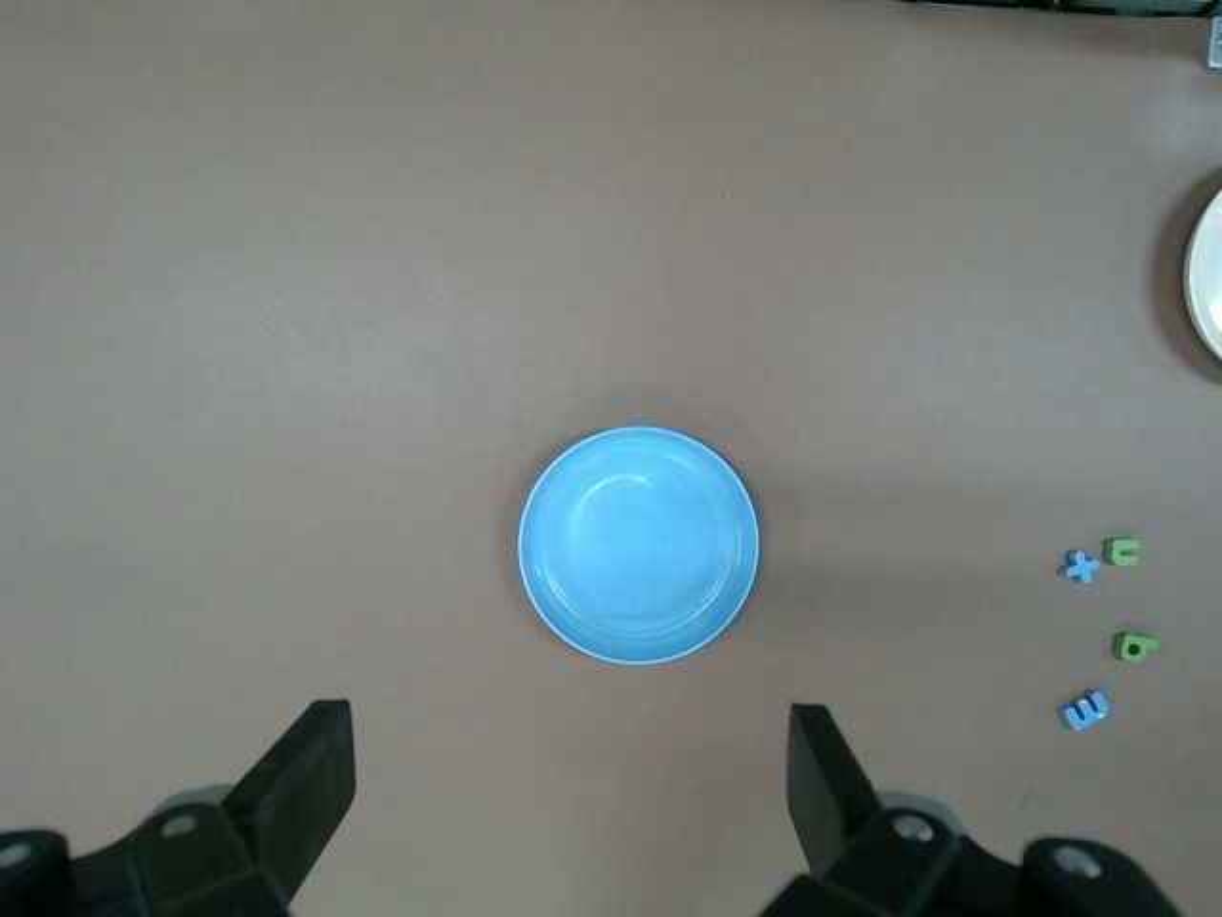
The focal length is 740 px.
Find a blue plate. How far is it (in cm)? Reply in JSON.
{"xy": [638, 539], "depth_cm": 63.3}
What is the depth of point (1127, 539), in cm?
65.1
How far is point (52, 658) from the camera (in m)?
0.632
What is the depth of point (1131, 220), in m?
0.635
